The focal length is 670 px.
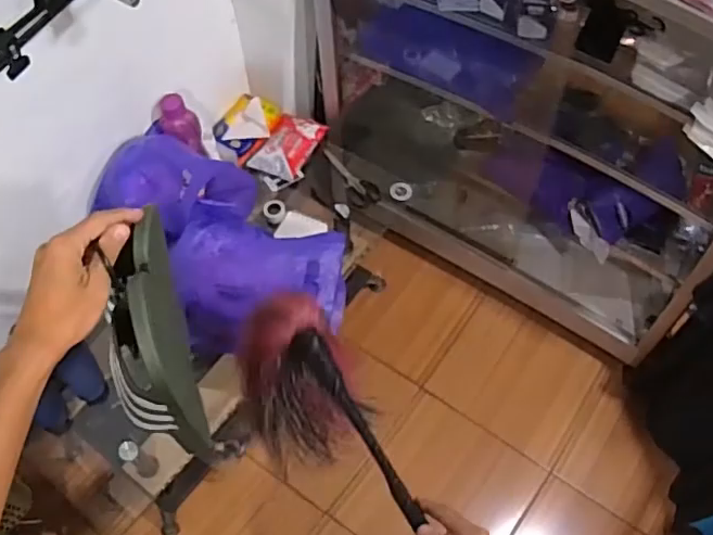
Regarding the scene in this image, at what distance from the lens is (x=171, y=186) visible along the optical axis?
47.09 inches

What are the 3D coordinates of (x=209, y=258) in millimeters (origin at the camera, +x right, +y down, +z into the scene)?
(-253, -16, 1135)

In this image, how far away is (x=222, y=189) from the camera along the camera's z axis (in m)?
1.29

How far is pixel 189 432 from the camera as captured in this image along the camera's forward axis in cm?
61.6

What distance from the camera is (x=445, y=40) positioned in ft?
6.15

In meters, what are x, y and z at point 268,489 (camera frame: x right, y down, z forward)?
(-0.200, 0.531, 1.528)

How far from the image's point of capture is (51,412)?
1.25 metres

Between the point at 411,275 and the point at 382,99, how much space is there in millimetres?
499

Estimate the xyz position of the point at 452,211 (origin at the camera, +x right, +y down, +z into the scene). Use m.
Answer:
(0.271, -0.156, 1.853)

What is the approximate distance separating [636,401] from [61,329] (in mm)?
1494

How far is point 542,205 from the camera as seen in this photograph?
1.43 meters

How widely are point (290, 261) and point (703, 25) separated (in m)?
0.84

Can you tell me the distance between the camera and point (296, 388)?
767 mm

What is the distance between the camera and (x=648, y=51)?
1158 mm

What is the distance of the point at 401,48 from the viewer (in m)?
1.84
